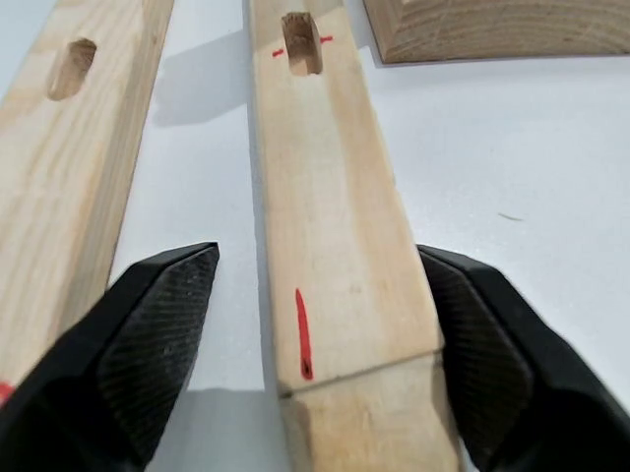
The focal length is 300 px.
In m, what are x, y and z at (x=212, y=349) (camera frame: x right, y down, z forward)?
(-0.032, 0.033, 0.092)

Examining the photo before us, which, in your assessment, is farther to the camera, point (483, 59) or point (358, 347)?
point (483, 59)

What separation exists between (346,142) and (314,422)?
79 mm

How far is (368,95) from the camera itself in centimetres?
10.6

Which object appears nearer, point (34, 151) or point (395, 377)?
point (395, 377)

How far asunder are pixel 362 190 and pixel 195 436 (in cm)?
8.4

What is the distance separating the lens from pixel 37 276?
0.084 meters

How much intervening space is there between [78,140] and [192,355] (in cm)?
8.8

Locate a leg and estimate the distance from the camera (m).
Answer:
(335, 197), 0.088 m

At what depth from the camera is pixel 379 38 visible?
0.480 feet

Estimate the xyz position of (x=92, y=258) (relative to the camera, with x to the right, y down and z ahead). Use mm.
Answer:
(-71, 5, 95)

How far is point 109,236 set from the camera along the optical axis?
4.13 inches

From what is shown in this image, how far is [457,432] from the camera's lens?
0.062 metres

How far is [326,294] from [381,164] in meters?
0.045

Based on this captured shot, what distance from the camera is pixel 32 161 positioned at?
0.101 m

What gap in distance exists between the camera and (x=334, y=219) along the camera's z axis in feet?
0.276

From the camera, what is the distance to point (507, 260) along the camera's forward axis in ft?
0.341

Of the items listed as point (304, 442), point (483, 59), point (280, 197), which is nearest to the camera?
point (304, 442)
